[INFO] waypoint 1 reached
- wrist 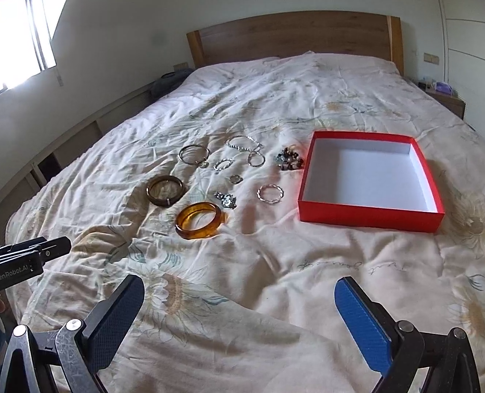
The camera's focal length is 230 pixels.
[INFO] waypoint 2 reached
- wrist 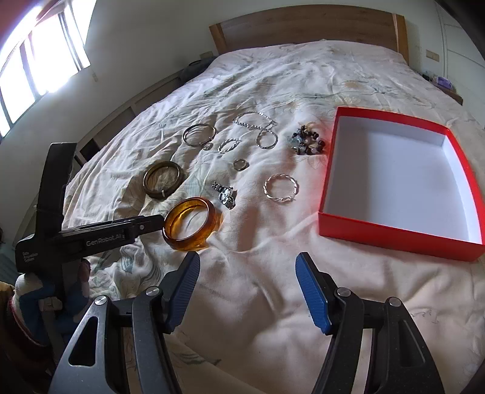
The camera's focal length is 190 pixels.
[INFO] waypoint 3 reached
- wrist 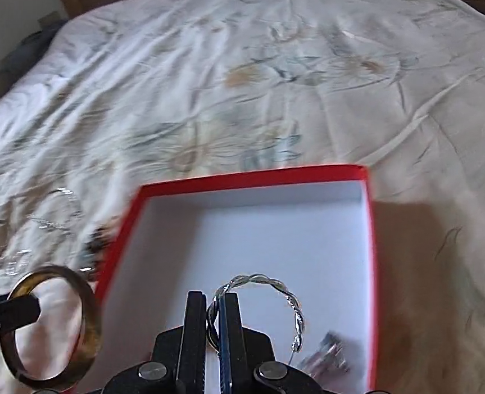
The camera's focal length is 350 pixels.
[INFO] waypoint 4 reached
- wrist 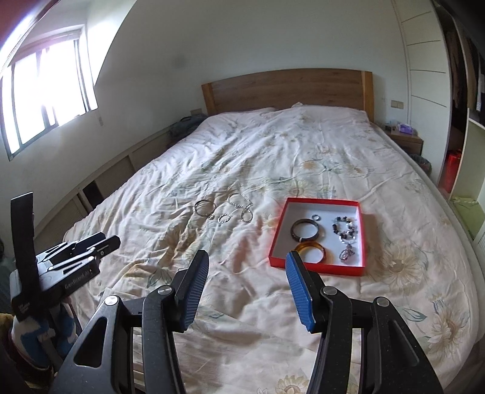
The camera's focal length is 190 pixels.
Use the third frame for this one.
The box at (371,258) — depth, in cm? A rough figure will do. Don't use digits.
Twenty-two centimetres
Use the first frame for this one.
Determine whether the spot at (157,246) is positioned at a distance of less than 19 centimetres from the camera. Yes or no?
No
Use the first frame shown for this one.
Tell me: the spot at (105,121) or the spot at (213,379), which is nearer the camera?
The spot at (213,379)
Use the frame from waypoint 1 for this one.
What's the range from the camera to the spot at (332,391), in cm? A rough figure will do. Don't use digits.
Twelve centimetres
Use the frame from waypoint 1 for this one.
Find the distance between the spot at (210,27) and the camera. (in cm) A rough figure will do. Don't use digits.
One hundred fifty-nine centimetres
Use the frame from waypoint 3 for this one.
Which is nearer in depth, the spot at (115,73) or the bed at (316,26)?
The bed at (316,26)
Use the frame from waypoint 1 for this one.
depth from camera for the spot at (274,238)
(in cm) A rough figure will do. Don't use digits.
Twenty-nine centimetres
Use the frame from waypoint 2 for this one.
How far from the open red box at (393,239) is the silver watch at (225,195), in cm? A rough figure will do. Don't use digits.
Nineteen centimetres
